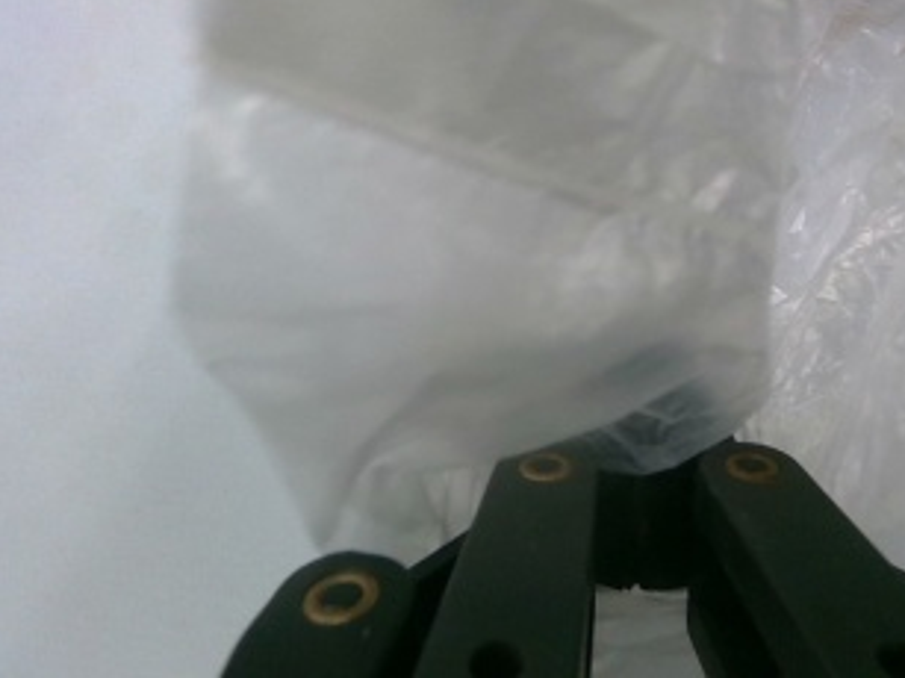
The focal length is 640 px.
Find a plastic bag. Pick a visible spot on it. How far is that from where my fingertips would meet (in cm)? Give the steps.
Where the fingertips would meet: pixel (606, 367), depth ≈ 11.4 cm
Plastic bag: pixel (476, 269), depth ≈ 12.0 cm
Forward = object depth - fingertip depth = 12.0 - 11.4 = 0.6 cm
Right of the fingertips ≈ -2.4 cm
Down from the fingertips ≈ -1.8 cm
Total distance = sqrt(forward^2 + right^2 + down^2) = sqrt(0.6^2 + (-2.4)^2 + (-1.8)^2) = 3.1 cm
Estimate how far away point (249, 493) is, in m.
0.12
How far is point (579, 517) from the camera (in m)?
0.07
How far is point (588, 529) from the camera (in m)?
0.06
